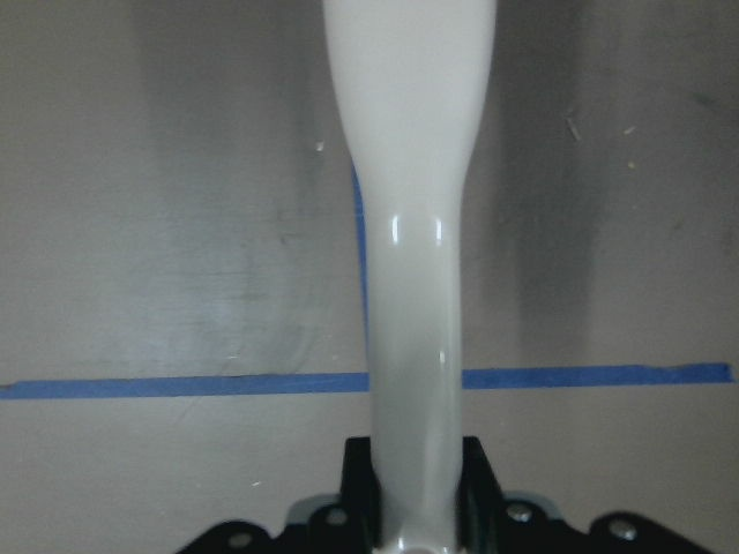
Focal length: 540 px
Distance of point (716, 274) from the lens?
219 mm.
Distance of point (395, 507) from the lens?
129 mm.
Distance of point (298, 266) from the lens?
228 mm.
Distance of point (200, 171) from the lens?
218 mm.
